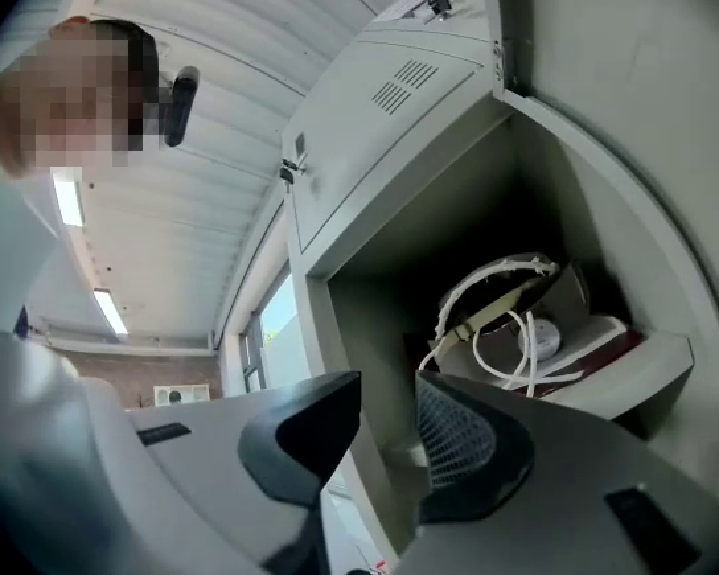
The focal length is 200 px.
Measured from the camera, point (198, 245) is 1.844 m away.
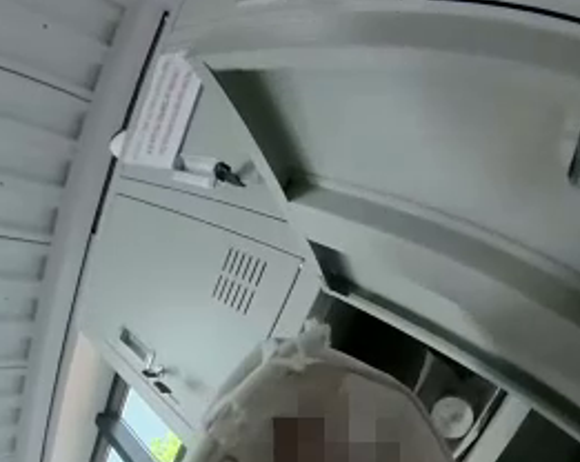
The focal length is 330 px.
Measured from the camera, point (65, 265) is 1.326 m away.
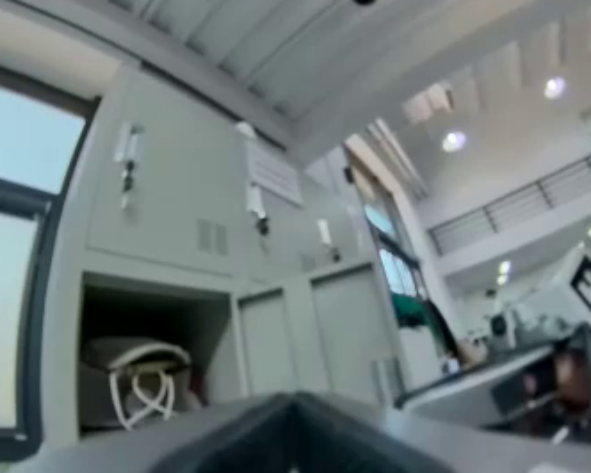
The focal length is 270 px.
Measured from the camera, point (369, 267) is 0.393 m away.
